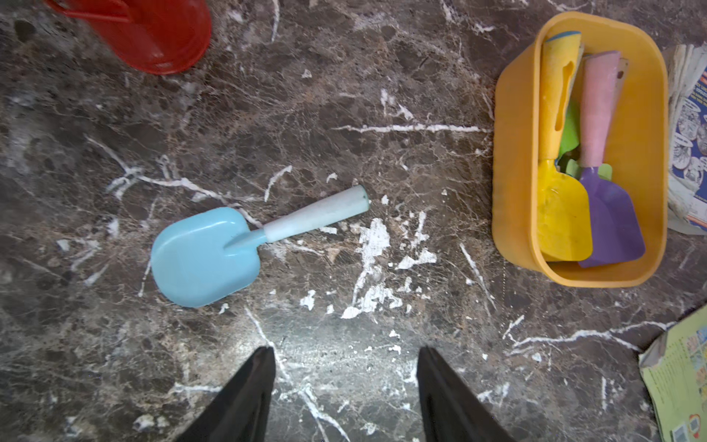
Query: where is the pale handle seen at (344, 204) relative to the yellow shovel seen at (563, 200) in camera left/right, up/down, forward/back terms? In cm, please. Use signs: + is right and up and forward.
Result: -22.9, -0.6, -2.8
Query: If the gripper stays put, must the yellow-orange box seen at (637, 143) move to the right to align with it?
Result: No
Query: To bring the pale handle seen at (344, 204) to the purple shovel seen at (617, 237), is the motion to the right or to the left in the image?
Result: right
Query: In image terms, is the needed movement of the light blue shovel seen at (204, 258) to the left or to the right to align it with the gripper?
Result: right
